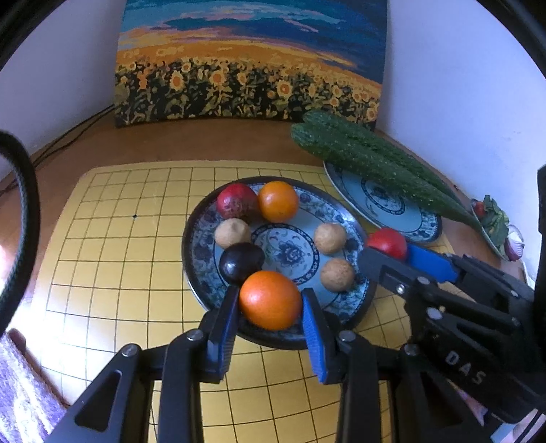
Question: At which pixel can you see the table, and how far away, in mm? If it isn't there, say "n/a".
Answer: x=191, y=142, 235 mm

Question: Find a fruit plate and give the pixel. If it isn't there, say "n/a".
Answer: x=198, y=279

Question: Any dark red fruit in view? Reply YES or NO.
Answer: YES.

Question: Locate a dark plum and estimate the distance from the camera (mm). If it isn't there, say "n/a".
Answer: x=242, y=263, 118 mm

